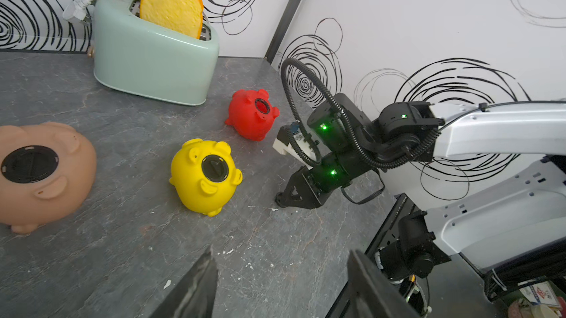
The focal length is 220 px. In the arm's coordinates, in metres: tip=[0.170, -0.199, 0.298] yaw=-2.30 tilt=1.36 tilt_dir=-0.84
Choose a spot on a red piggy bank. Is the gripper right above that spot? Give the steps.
Red piggy bank: at (253, 114)
Spot straight below the gripper: below the image
Gap right in the image ≈ 0.034 m
Gap up in the image ≈ 0.378 m
Image right, in the arm's axes = (cos(yaw), sin(yaw)) = (cos(-2.30), sin(-2.30)) = (-0.666, -0.746)
Image up, in the arm's axes = (-sin(yaw), cos(yaw)) = (0.746, -0.666)
Move = gap right × image right + gap up × image up = 0.034 × (-0.666, -0.746) + 0.378 × (0.746, -0.666) = (0.259, -0.277) m
Target = tip + move = (0.170, -0.199) + (0.259, -0.277) = (0.429, -0.476) m
Distance to move = √(0.259² + (-0.277)²) = 0.379 m
Lined up (within 0.02 m)? 0.379 ≥ 0.02, so no
